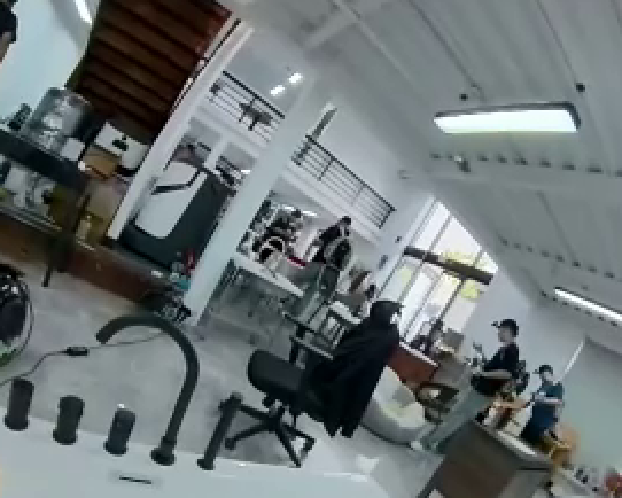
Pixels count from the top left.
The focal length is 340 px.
The surface at (x=138, y=290): how much farther than the surface at (x=184, y=368) (m)? -> 0.65 m
The surface at (x=120, y=92): how much farther than the surface at (x=593, y=228) (m)? -> 1.23 m
The surface at (x=451, y=173): how much farther than the surface at (x=152, y=471) (m)? -> 3.03 m
distance camera the surface at (x=368, y=83)
In m, please. -> 3.38 m
Taking depth into account, what's the distance between the surface at (x=152, y=471) and the surface at (x=451, y=173) (m)? -> 3.75 m
